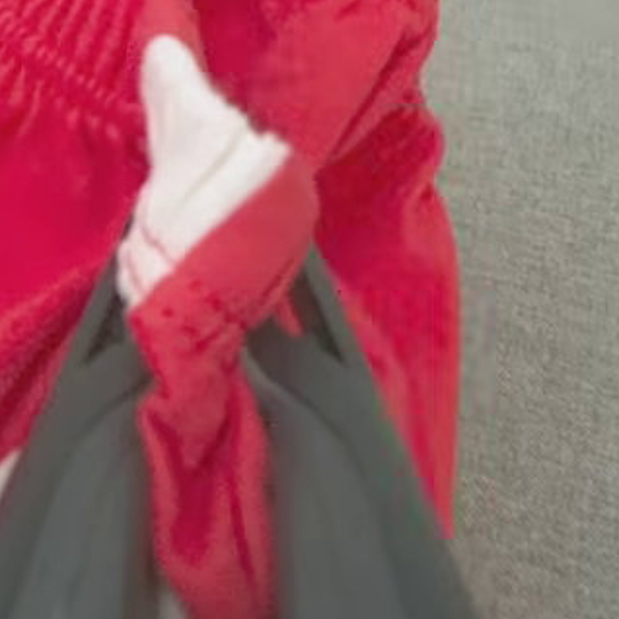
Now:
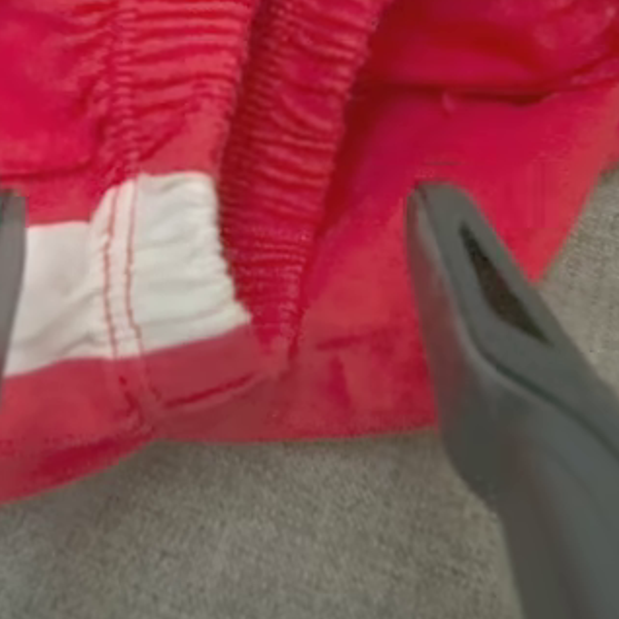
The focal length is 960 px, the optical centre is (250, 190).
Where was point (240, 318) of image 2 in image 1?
moved
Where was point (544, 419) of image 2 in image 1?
on the gripper
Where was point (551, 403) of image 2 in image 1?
on the gripper
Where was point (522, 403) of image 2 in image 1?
on the gripper
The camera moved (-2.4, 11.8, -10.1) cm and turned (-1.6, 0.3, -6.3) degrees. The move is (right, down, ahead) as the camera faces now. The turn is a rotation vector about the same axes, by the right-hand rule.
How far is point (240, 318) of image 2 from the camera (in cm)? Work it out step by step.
Same point in image 1: it moved, so can't triangulate
Depth ~ 11.7 cm
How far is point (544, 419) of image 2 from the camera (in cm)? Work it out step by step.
Same point in image 1: it moves with the camera, so can't triangulate
Depth ~ 8.2 cm
